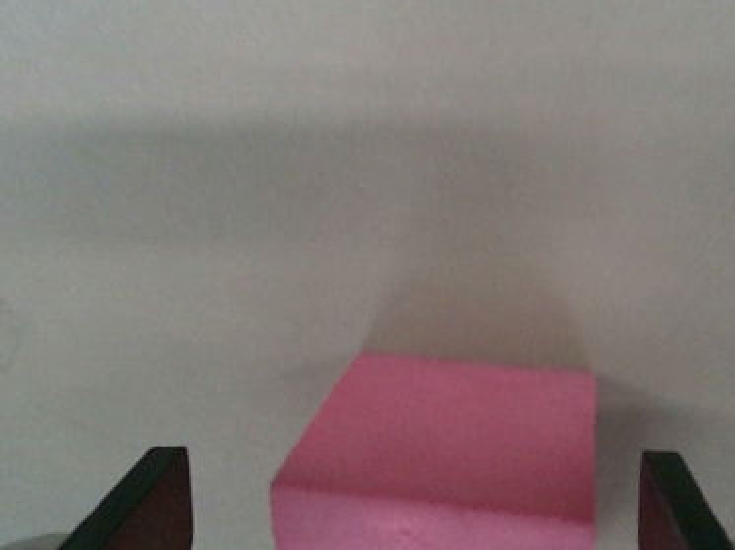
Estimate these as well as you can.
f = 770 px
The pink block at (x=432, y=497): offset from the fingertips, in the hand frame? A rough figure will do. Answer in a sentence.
The pink block at (x=432, y=497) is 0.01m to the right, 0.02m up and 0.03m back.
